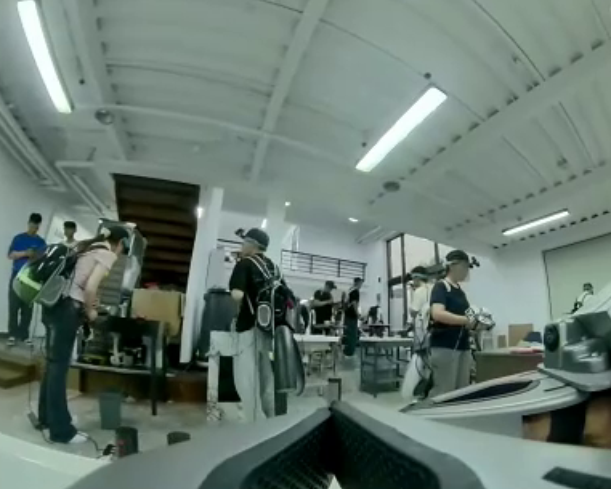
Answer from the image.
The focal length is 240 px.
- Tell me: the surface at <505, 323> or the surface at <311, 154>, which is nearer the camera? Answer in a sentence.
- The nearer to the camera, of the surface at <505, 323> and the surface at <311, 154>, is the surface at <311, 154>.
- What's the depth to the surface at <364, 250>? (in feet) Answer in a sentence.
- The surface at <364, 250> has a depth from the camera of 17.4 ft.
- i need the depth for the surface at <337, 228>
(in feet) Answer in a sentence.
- The range from the camera to the surface at <337, 228> is 17.4 ft.
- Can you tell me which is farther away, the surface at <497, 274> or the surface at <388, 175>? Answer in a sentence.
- Seen from the camera, of the surface at <497, 274> and the surface at <388, 175> the further one is the surface at <497, 274>.
